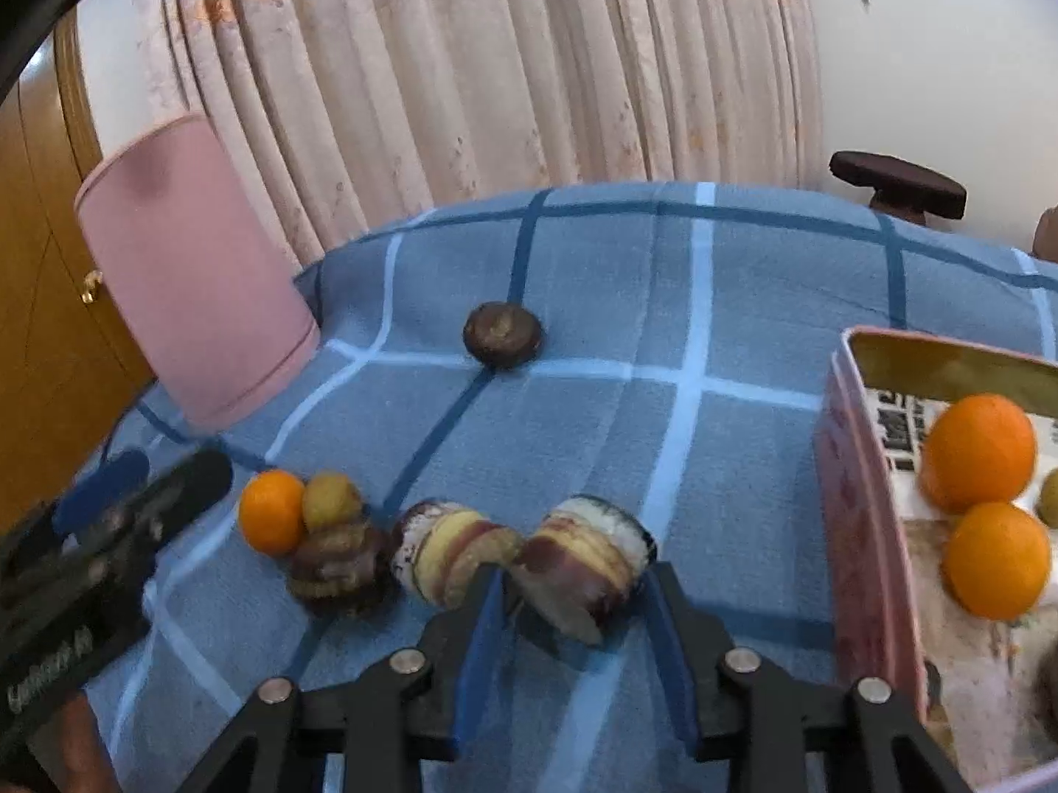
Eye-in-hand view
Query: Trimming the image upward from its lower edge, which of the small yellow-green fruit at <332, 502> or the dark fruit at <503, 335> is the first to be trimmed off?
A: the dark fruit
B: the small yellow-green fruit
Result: B
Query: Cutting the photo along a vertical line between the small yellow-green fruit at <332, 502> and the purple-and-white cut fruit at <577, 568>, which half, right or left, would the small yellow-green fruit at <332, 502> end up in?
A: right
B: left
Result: B
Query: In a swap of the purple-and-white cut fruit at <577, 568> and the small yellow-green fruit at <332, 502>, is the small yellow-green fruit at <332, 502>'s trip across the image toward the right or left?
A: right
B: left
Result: A
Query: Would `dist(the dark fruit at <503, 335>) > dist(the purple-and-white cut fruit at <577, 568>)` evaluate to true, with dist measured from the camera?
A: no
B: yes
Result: B
